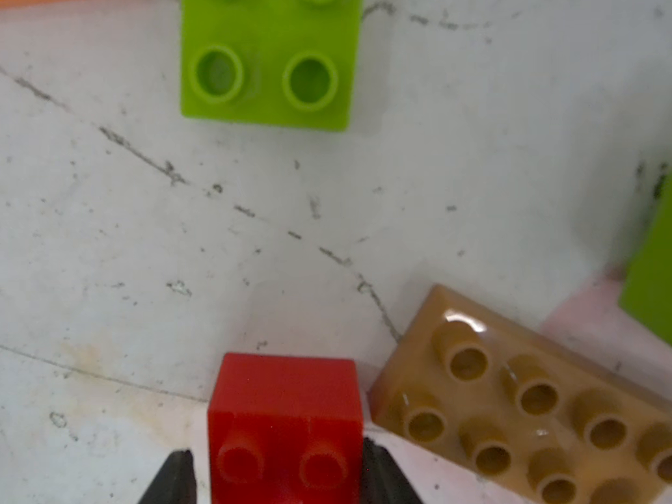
Query: To place a cup beside the brown brick at x=540, y=417 on the side away from the red brick at x=286, y=436, should it go right or left of the brown brick at x=540, y=417 in the image?
Result: right
Query: If the picture were rotated 270 degrees clockwise, would the red brick at x=286, y=436 appear below or above the brown brick at x=540, y=417?
Result: below
